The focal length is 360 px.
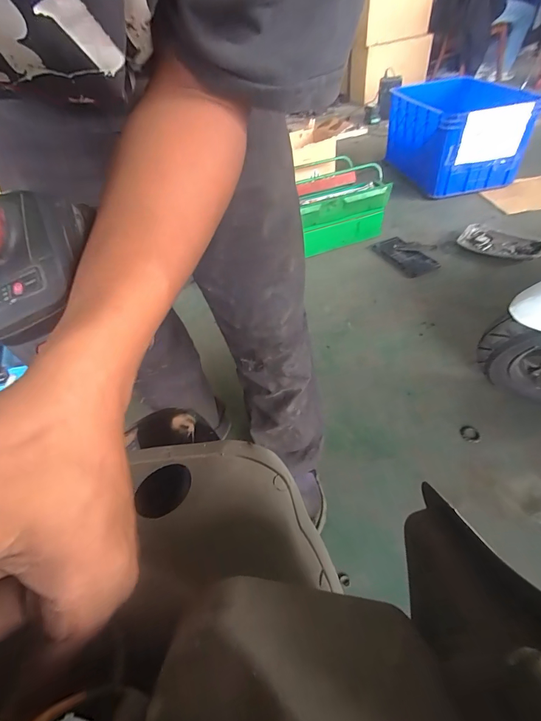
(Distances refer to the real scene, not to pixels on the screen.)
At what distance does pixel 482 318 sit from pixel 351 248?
60.9 centimetres

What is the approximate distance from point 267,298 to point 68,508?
41.7 cm

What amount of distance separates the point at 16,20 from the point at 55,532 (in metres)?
0.236

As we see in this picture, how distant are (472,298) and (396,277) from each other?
290 millimetres

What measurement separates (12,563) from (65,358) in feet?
0.249

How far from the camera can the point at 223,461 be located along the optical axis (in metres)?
0.287

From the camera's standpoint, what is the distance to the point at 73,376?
147mm

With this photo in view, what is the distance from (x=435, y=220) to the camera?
150.9 cm

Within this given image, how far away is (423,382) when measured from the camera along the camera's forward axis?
1010 millimetres

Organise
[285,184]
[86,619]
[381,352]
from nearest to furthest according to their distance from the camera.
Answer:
[86,619], [285,184], [381,352]

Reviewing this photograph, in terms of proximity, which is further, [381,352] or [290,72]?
[381,352]

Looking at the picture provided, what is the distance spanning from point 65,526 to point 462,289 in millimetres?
1334

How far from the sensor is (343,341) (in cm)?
115.4

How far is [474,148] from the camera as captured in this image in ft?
4.659

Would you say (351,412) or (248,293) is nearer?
(248,293)

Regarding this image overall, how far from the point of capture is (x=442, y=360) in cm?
104.2

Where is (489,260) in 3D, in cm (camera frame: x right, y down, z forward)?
(78.0, -35.7, 126.9)

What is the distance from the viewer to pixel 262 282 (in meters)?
0.499

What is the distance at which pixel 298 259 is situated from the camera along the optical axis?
1.708 ft

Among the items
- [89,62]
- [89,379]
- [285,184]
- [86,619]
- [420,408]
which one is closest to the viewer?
[86,619]

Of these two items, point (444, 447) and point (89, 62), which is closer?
point (89, 62)

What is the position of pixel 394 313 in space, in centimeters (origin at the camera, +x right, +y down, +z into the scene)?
(42.7, -16.2, 122.3)

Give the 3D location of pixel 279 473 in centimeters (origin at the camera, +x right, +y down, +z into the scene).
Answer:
(0.7, 8.9, 28.1)
